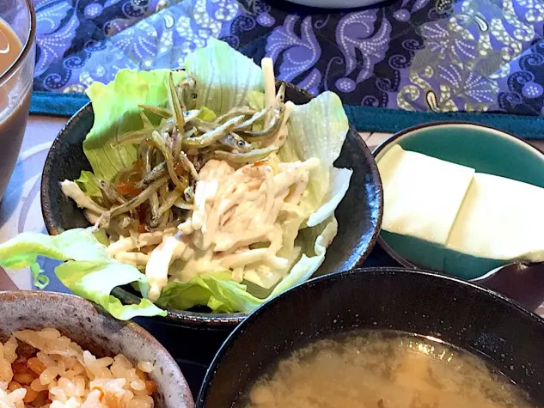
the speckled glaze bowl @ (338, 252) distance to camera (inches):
14
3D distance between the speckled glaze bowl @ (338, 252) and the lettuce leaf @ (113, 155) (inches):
4
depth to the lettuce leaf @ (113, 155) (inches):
15
